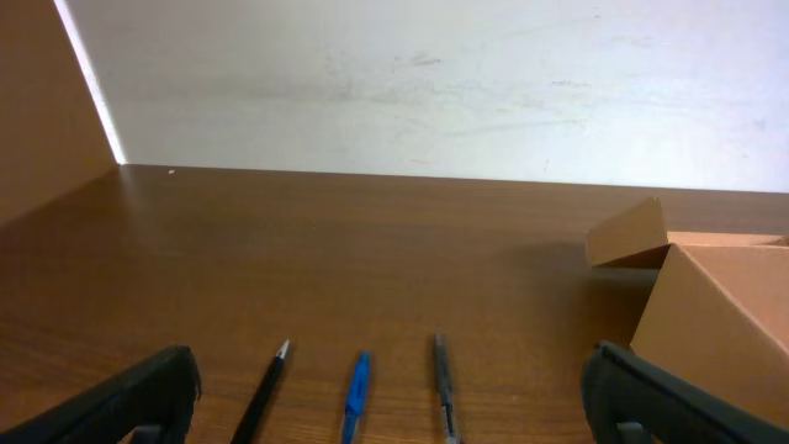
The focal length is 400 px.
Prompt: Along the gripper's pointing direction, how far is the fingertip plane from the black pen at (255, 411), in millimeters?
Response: 114 mm

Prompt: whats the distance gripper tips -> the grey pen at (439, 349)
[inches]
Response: 9.2 in

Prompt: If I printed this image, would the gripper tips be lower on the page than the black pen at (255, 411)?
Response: Nope

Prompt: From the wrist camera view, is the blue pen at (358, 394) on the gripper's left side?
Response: Yep

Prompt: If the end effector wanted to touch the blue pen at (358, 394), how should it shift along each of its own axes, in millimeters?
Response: 26 mm left / 156 mm down / 125 mm forward

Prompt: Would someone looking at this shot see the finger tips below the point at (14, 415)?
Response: Nope

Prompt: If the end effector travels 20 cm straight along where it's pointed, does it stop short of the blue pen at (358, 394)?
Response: Nope

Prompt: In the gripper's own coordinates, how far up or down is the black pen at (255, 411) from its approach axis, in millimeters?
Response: 160 mm down

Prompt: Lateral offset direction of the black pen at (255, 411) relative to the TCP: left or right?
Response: Left

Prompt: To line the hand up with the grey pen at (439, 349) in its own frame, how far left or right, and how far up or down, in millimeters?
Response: 35 mm right / 158 mm down

